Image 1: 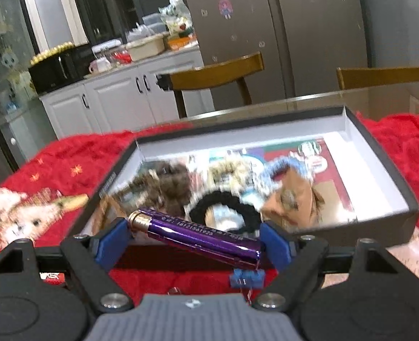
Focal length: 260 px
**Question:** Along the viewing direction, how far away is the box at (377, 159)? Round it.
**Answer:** Roughly 25 cm.

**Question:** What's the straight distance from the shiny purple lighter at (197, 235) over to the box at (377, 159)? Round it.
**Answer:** Roughly 23 cm.

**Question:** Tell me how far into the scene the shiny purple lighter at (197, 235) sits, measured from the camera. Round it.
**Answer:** Roughly 13 cm.

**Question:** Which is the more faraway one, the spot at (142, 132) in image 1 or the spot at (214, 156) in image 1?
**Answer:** The spot at (142, 132) in image 1.

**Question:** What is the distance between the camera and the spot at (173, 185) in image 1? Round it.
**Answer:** Roughly 27 cm.

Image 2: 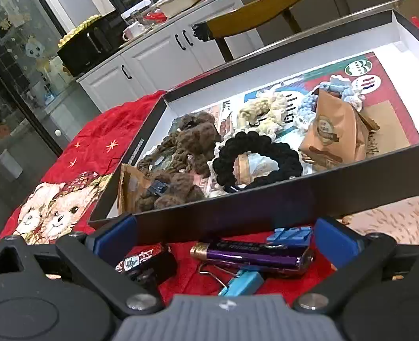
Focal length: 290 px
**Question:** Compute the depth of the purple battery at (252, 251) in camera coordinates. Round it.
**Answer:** Roughly 18 cm.

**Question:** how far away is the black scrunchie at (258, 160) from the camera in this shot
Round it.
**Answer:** Roughly 24 cm.

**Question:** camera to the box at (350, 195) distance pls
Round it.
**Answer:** Roughly 16 cm.

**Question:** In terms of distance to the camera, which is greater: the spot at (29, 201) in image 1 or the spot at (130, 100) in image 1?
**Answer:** The spot at (130, 100) in image 1.

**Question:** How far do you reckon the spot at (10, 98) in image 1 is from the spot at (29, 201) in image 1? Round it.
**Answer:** Roughly 190 cm.

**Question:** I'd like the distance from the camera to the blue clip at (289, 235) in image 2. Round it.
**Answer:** Roughly 18 cm.

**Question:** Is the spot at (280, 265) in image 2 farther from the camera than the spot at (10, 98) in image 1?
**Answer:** Nope.

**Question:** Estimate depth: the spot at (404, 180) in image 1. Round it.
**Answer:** Roughly 19 cm.

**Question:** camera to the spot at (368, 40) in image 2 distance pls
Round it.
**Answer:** Roughly 27 cm.

